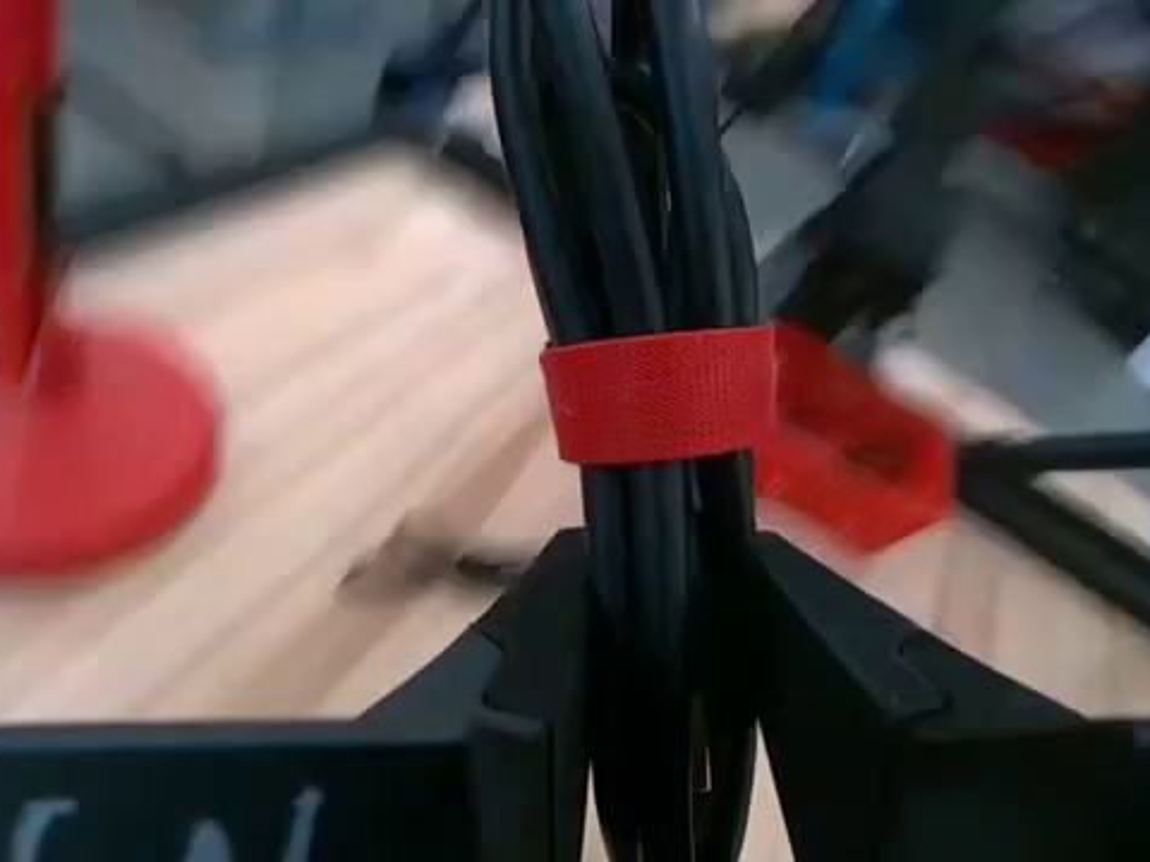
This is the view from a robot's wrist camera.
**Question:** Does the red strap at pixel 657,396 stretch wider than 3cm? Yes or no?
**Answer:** No

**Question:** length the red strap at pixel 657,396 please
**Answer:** 2.6cm

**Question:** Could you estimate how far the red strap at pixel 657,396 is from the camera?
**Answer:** 8.4cm

